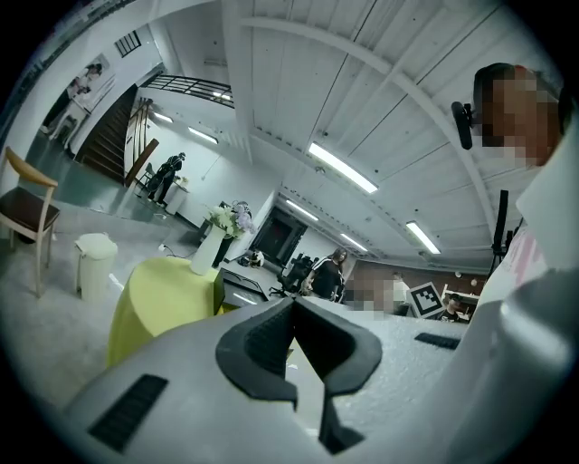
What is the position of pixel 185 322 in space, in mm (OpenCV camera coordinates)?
(-288, 248, 275)

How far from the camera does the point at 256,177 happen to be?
12.767 feet

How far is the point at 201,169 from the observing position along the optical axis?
356.3cm

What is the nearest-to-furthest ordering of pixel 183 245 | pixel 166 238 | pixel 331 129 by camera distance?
pixel 331 129
pixel 166 238
pixel 183 245

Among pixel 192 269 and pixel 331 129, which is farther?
pixel 331 129

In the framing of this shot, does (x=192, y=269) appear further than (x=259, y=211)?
No

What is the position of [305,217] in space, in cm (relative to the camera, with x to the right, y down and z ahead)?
(54.2, -56.8, 542.8)

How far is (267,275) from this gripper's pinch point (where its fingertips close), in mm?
4997

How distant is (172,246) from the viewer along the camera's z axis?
7.006 ft

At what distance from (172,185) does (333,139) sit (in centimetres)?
434.8

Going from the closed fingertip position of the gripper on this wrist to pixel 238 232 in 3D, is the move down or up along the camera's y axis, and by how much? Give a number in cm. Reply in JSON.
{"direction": "up", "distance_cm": 4.7}

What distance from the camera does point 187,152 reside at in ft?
11.44

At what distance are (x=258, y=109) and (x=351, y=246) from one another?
5407 mm

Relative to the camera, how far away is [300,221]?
5.63m

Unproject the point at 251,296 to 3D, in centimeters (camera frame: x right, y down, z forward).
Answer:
(-17.2, 27.8, 53.3)

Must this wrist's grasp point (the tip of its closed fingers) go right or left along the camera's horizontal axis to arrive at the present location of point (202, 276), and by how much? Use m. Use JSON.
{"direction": "left", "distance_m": 0.440}

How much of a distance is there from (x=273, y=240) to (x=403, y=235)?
14.918 feet

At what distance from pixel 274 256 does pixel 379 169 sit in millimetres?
4688

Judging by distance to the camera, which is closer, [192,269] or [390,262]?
[192,269]

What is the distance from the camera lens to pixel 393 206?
8.532 ft

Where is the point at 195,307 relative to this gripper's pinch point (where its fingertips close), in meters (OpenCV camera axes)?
(-0.322, 0.197, 0.249)

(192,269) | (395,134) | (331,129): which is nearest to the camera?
(192,269)

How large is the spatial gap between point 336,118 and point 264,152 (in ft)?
7.59

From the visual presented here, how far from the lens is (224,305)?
39.5 cm

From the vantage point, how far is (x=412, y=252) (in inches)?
142.85

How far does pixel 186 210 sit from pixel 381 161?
4.78 m

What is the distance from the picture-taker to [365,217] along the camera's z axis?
3.70m
